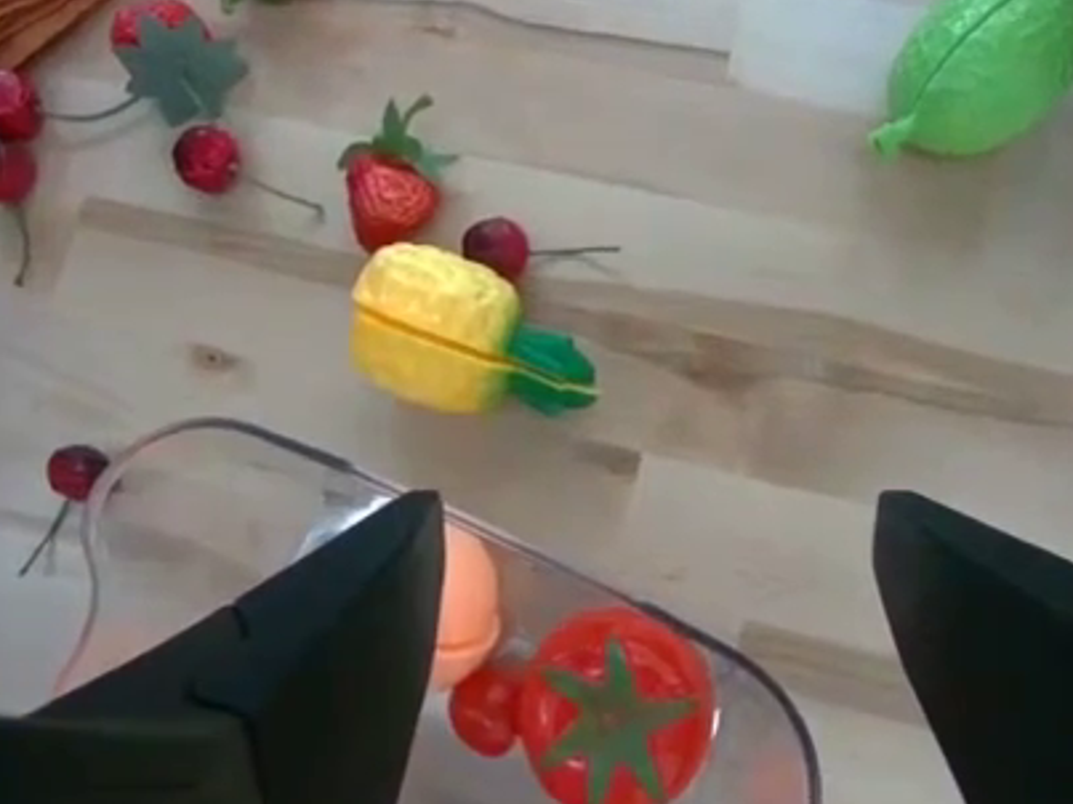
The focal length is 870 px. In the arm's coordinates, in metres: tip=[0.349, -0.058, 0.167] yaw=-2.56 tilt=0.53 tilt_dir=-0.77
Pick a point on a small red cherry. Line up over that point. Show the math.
Small red cherry: pixel (206, 153)
Going straight down, the gripper lands at: (700, 523)
Error right in the picture: about -0.169 m
Error up in the picture: about 0.125 m
Picture right, in the arm's axes = (cos(yaw), sin(yaw)) = (cos(-2.56), sin(-2.56)) = (-0.836, -0.549)
Picture up, in the arm's axes = (-sin(yaw), cos(yaw)) = (0.549, -0.836)
Move = error right * picture right + error up * picture up = -0.169 * (-0.836, -0.549) + 0.125 * (0.549, -0.836) = (0.210, -0.012) m
New position = tip + move = (0.349, -0.058) + (0.210, -0.012) = (0.559, -0.070) m
Length of the move = sqrt(0.210^2 + (-0.012)^2) = 0.210 m
Lined up to begin with (within 0.02 m)? 0.210 >= 0.02, so no
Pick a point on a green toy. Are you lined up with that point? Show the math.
Green toy: pixel (991, 59)
Going straight down, the gripper lands at: (700, 523)
Error right in the picture: about 0.087 m
Error up in the picture: about 0.134 m
Picture right, in the arm's axes = (cos(yaw), sin(yaw)) = (cos(-2.56), sin(-2.56)) = (-0.836, -0.549)
Picture up, in the arm's axes = (-sin(yaw), cos(yaw)) = (0.549, -0.836)
Move = error right * picture right + error up * picture up = 0.087 * (-0.836, -0.549) + 0.134 * (0.549, -0.836) = (0.001, -0.160) m
New position = tip + move = (0.349, -0.058) + (0.001, -0.160) = (0.350, -0.218) m
Length of the move = sqrt(0.001^2 + (-0.160)^2) = 0.160 m
Lined up (within 0.02 m)? 0.160 >= 0.02, so no
